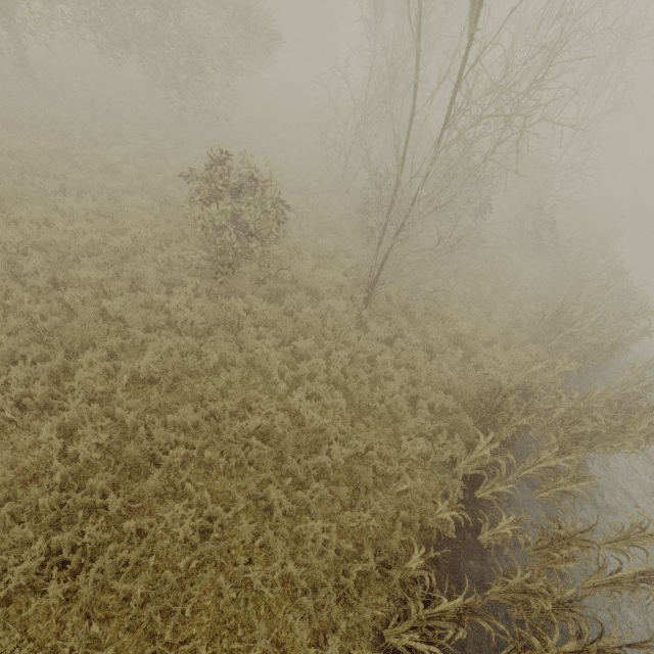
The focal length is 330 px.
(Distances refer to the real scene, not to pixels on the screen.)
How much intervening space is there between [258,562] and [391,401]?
4.15 m

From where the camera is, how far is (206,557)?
4.90 metres

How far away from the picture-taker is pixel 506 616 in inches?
221

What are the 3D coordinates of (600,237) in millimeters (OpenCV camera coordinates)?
(17411, -5695, 20828)

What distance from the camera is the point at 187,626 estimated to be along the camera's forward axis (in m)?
4.38

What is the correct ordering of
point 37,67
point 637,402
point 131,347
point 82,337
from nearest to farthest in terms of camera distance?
point 82,337
point 131,347
point 637,402
point 37,67

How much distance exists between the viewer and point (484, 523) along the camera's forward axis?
6230 millimetres

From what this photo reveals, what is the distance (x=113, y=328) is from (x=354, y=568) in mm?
6386

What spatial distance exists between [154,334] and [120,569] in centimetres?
415

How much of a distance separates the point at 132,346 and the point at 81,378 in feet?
4.61

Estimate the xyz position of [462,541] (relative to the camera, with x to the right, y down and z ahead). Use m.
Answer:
(2.60, 4.10, 6.27)

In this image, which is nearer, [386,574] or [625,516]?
[386,574]

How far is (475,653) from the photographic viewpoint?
513cm

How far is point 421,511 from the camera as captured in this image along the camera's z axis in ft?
20.0

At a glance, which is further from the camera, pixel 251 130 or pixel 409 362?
pixel 251 130

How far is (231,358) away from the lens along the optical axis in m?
7.25

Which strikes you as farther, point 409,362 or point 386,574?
point 409,362

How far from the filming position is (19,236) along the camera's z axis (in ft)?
24.9

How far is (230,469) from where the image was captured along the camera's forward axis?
19.4ft

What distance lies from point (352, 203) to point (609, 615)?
14777 mm

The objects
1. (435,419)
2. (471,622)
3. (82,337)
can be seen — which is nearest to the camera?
(471,622)

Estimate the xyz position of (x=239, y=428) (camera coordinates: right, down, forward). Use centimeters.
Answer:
(-169, 197, 634)

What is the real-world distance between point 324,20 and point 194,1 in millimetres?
27542
